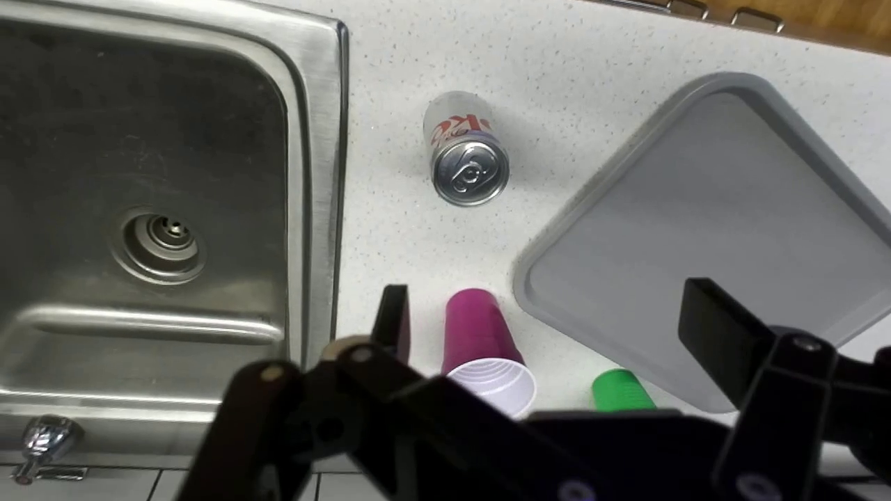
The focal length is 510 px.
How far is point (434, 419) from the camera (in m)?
0.088
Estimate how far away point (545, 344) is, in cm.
59.7
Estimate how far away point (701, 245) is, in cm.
53.4
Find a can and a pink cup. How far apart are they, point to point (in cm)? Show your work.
Can: at (468, 155), depth ≈ 34.0 cm
Pink cup: at (484, 366), depth ≈ 44.9 cm
Difference in the image plane ≈ 16.6 cm
Depth difference = 44.9 − 34.0 = 10.9 cm
Total distance = √(difference in the image plane² + depth difference²) = √(16.6² + 10.9²) = 19.9 cm
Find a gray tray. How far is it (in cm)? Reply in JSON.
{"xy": [728, 202], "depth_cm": 50.6}
